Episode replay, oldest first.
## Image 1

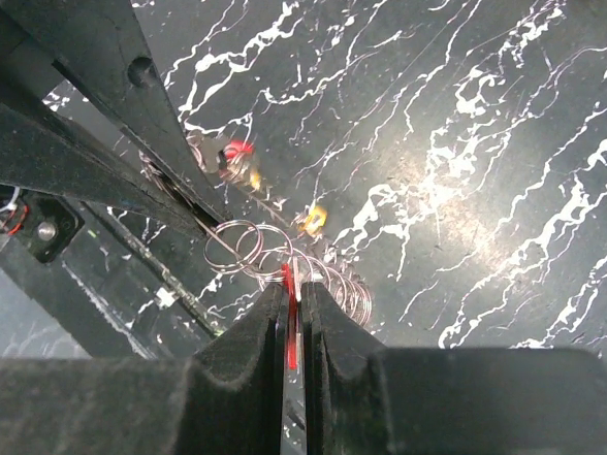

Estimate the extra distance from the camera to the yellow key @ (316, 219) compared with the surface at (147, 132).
27.2cm
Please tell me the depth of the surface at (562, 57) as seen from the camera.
35.0cm
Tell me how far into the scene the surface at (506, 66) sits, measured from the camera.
35.8cm
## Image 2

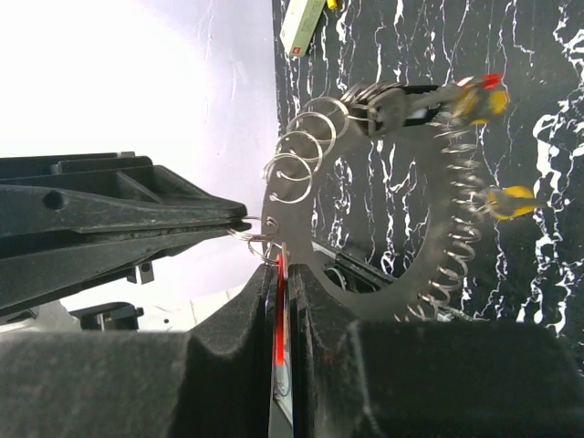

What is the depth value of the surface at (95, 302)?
76.0cm
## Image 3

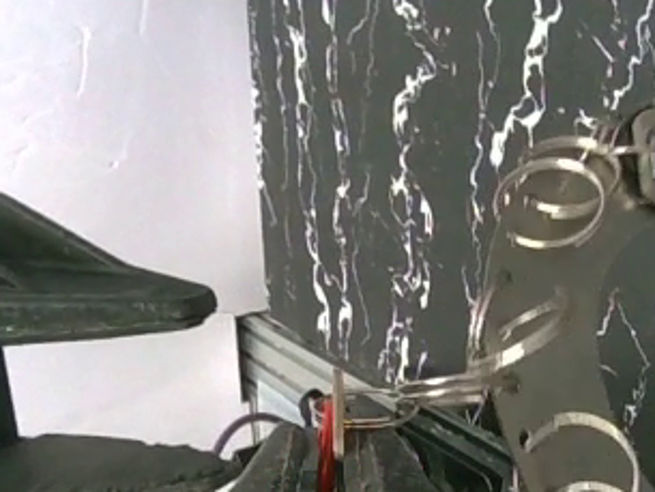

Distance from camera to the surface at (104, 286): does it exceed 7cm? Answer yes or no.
Yes
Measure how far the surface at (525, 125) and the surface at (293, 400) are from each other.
43.0cm
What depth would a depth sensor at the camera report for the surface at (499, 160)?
50.7cm
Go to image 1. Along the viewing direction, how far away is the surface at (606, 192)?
34.8cm
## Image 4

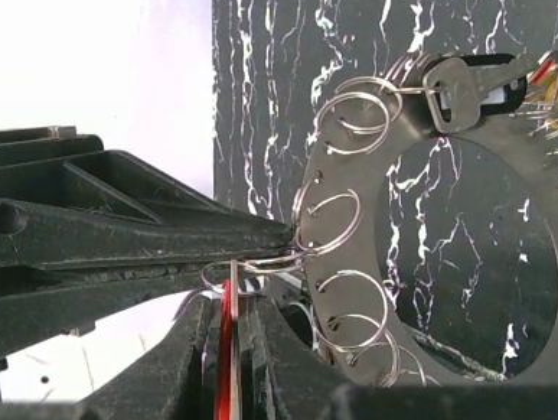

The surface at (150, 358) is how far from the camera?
9.5cm
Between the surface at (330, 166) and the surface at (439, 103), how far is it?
4.0cm
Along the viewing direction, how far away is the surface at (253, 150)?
73.1cm
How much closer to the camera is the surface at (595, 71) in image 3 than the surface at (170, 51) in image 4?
36.5cm
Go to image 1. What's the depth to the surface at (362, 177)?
38.4cm
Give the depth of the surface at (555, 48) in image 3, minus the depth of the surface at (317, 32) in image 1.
7.0cm
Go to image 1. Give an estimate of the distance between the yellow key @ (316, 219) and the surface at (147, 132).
27.9cm
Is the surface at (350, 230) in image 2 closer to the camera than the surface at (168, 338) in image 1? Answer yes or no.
No
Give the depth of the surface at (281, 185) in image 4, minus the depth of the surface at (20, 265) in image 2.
52.9cm
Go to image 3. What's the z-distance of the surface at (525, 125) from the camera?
48.5cm
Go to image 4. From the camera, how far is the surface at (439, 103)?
18.4cm
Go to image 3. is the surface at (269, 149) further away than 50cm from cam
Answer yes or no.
Yes
